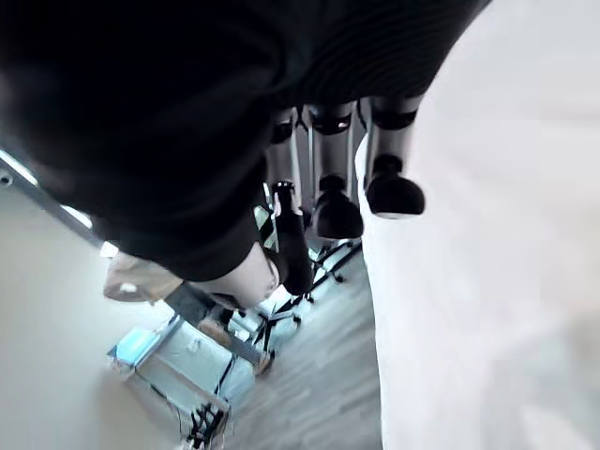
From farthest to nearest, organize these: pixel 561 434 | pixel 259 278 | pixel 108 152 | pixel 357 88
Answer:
pixel 561 434
pixel 259 278
pixel 357 88
pixel 108 152

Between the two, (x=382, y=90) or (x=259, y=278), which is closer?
(x=382, y=90)

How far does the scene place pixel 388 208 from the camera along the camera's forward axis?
12.2 centimetres

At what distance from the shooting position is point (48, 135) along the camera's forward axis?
0.055 m

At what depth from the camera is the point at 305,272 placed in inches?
6.02

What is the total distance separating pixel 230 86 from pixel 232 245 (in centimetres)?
4.7

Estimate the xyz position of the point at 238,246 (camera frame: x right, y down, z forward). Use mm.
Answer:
(-15, 2, 95)

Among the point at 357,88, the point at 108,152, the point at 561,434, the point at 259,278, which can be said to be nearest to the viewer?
the point at 108,152

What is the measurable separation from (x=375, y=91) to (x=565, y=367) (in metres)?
0.215

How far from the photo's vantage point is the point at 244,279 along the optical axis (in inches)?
4.43

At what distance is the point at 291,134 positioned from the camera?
134 millimetres

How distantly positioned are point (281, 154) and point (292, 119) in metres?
0.016

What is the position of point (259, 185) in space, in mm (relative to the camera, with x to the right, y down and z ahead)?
(-8, -16, 87)

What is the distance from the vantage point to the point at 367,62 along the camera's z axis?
0.232ft

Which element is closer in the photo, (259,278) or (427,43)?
(427,43)

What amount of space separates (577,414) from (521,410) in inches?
1.12

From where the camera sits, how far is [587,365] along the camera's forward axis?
0.569 feet

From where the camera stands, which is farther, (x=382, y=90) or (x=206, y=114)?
(x=382, y=90)

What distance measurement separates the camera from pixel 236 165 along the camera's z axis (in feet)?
0.236

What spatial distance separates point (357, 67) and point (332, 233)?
0.081 meters

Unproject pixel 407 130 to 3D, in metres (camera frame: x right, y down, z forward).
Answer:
(0.048, -0.043, 0.118)

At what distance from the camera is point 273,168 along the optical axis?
14.0 centimetres
